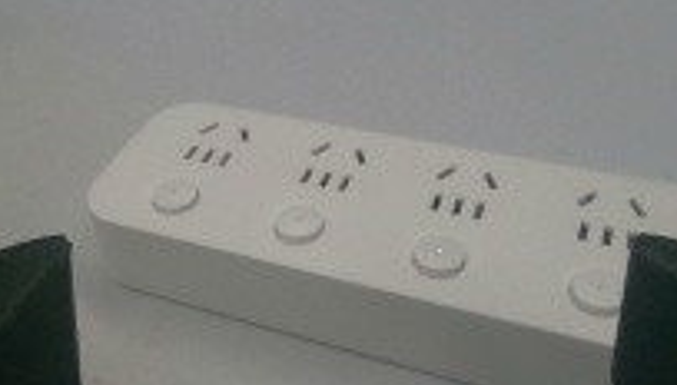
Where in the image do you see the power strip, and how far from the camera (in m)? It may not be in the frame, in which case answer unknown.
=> (429, 243), 0.205 meters
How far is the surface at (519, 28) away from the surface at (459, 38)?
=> Around 0.030 meters
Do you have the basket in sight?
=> No
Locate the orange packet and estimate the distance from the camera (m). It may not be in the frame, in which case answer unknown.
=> unknown
